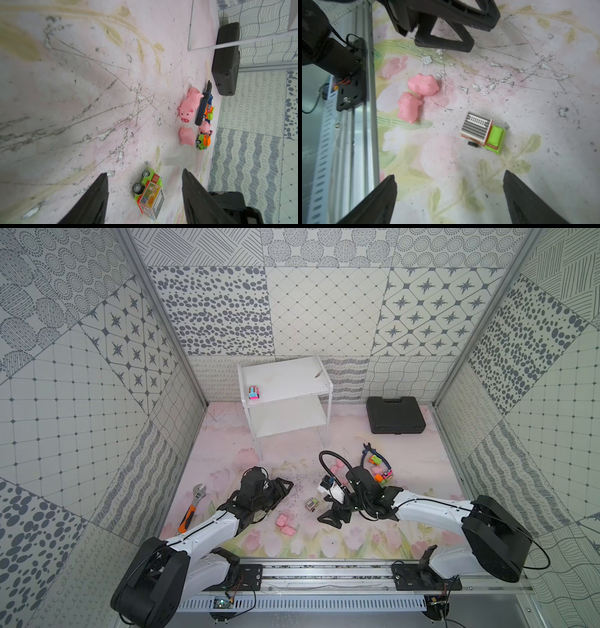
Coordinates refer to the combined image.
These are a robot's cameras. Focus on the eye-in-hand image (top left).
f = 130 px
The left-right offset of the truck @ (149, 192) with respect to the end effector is 0.004 m right.
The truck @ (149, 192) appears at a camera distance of 0.167 m.
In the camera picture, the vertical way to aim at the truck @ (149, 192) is down.
